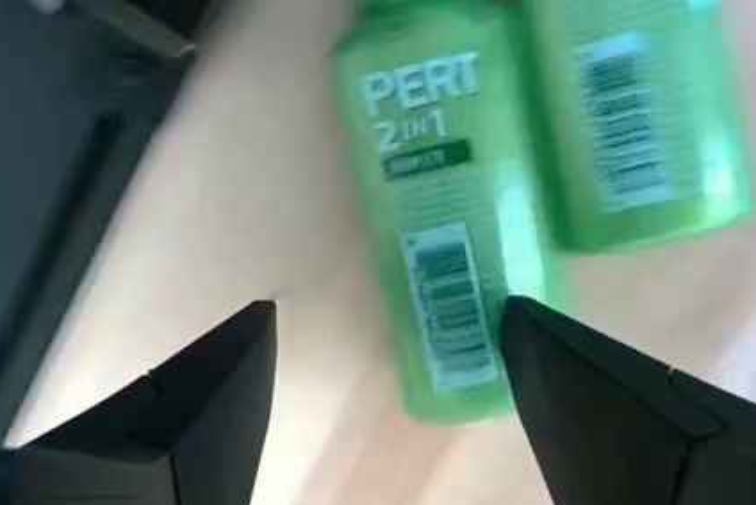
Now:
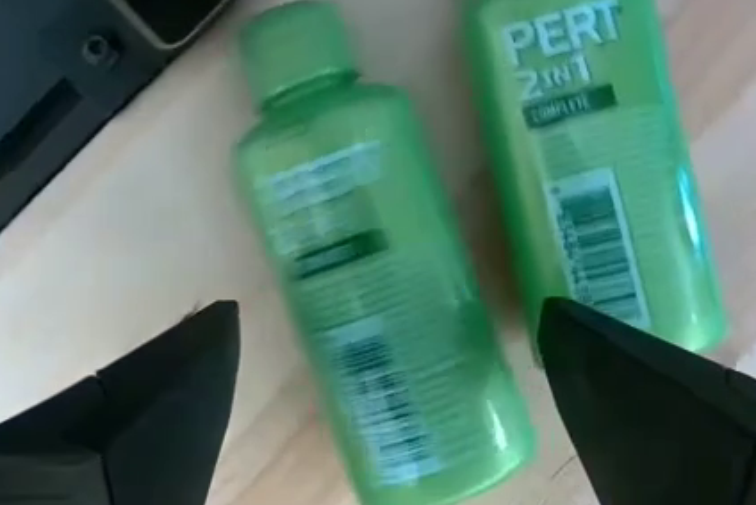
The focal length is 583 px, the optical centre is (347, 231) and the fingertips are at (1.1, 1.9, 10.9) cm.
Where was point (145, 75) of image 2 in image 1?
[172, 86]
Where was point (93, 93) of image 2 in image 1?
[142, 109]
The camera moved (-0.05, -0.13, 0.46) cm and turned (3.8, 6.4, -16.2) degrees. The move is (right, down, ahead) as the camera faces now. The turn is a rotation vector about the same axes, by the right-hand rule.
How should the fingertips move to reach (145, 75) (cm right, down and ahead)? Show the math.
Same point in image 1: (172, 86)
Lens distortion: small
With the camera's turn undone = (172, 86) rotated by (-3.8, -6.4, 16.2) degrees = (147, 69)
Disparity in y = 69 − 75 = -6 px, too small to triangulate
Depth by eye ≈ 11.5 cm
Right of the camera = (x − centre x) × depth / focal length = (145 − 347) × 11.5 / 583 = -4.0 cm
Down from the camera = (y − centre y) × depth / focal length = (75 − 231) × 11.5 / 583 = -3.1 cm
From the fingertips = (right, down, depth) − fingertips = (-4.0, -3.1, 11.5) − (1.1, 1.9, 10.9) = (-5.1, -5.0, 0.6) cm
Between the fingers? no
